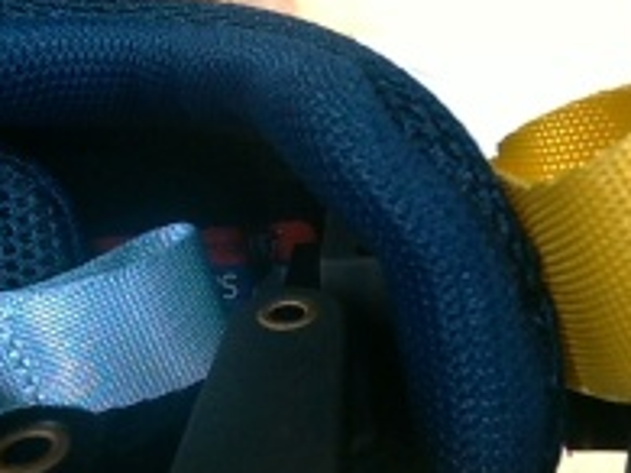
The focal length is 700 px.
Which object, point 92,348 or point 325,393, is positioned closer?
point 325,393

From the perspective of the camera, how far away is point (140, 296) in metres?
0.09

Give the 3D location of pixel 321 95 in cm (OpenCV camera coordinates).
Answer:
(0.1, -1.5, 7.4)

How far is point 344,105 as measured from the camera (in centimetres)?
7.4

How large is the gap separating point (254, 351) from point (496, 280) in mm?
26

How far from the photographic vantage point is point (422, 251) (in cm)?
7.0

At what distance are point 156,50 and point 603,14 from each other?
20.4 centimetres

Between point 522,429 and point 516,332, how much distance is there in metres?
0.01

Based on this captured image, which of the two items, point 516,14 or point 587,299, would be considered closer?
point 587,299

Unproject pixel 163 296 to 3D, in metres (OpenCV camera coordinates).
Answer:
(-0.019, 0.008, 0.094)

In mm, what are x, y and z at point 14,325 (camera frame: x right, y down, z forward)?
(-36, 11, 90)

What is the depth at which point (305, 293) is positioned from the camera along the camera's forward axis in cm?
8.3

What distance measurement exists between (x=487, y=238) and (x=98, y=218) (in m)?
0.06

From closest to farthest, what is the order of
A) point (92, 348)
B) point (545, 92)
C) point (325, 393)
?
point (325, 393)
point (92, 348)
point (545, 92)

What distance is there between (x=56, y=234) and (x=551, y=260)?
0.06 m

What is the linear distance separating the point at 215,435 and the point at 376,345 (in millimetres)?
24

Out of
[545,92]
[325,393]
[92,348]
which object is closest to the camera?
[325,393]

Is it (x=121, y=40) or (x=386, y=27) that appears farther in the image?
(x=386, y=27)

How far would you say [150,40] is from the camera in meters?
0.08

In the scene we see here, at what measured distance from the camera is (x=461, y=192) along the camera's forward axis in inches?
2.82

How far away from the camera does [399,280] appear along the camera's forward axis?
0.235ft

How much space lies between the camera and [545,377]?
0.07m

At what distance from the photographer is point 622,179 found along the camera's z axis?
6.4 cm
